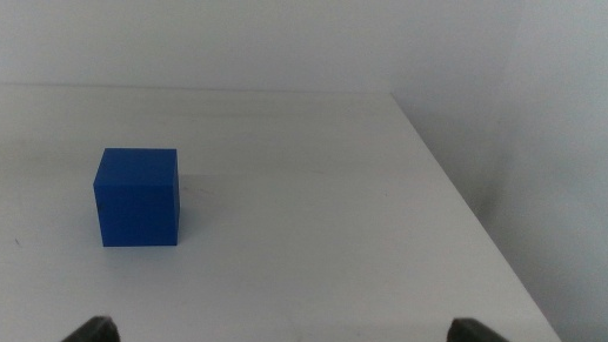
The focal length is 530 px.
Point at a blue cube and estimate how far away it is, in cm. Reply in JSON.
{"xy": [135, 196], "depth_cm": 35.8}
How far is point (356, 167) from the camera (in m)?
0.503
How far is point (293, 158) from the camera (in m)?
0.512
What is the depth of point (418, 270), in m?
0.377
